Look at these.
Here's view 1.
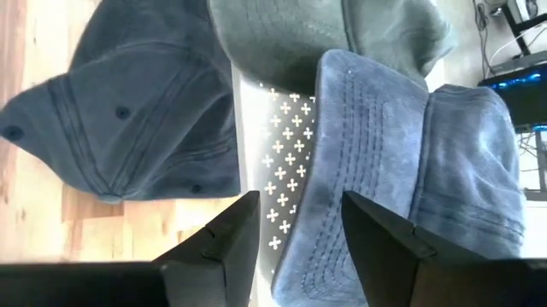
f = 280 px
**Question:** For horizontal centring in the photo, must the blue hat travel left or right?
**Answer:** Left

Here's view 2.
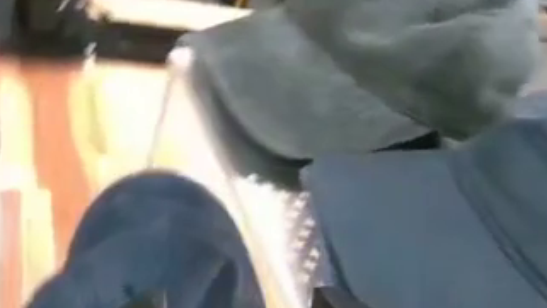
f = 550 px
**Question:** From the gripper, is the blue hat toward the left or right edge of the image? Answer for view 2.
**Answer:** Left

